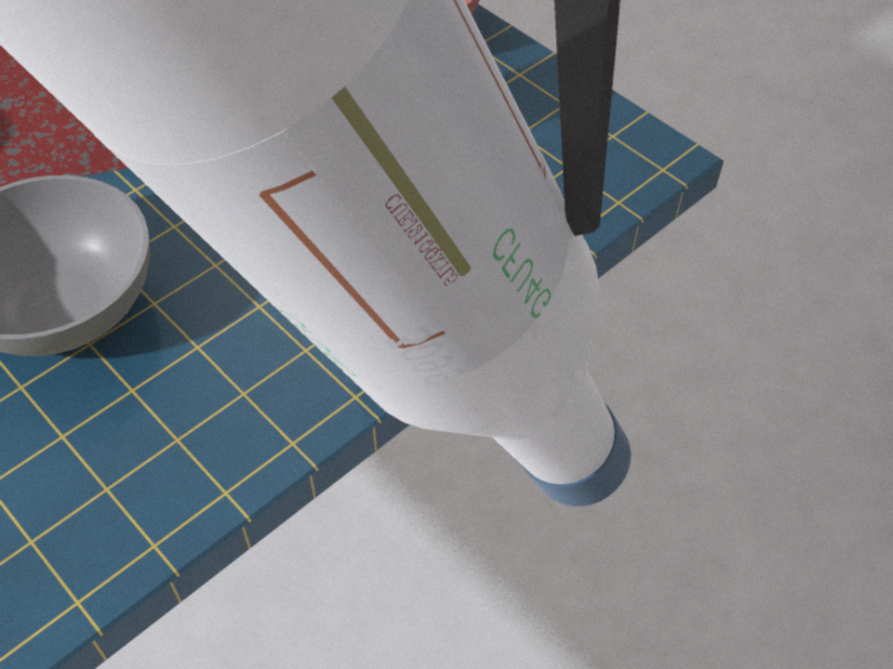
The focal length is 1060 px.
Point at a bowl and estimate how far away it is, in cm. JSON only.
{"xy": [67, 262], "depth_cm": 66.0}
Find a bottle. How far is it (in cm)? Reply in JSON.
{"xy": [360, 199], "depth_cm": 16.0}
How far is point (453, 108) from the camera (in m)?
0.163
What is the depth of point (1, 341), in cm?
57.1
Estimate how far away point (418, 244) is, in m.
0.173
